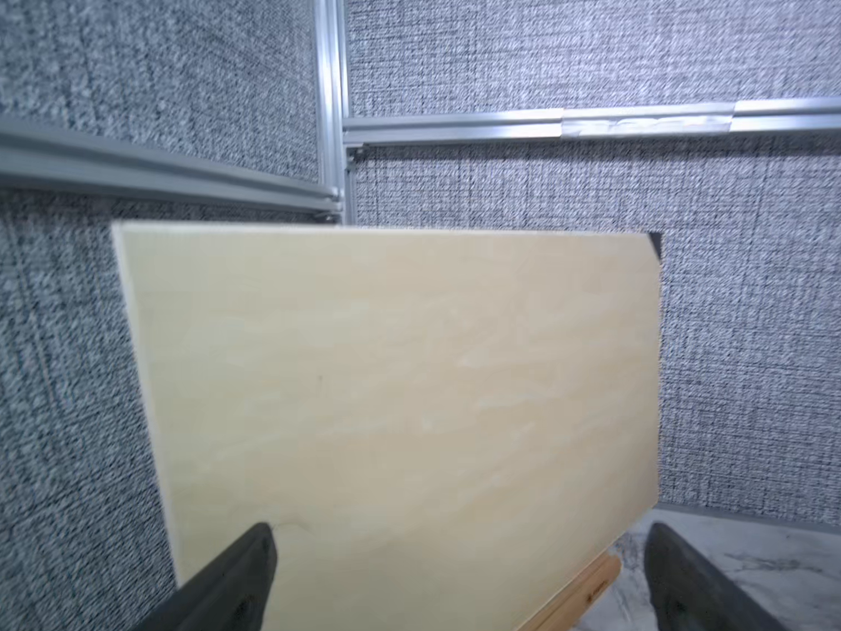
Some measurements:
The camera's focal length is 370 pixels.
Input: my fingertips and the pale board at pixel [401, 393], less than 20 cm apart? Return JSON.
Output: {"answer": true}
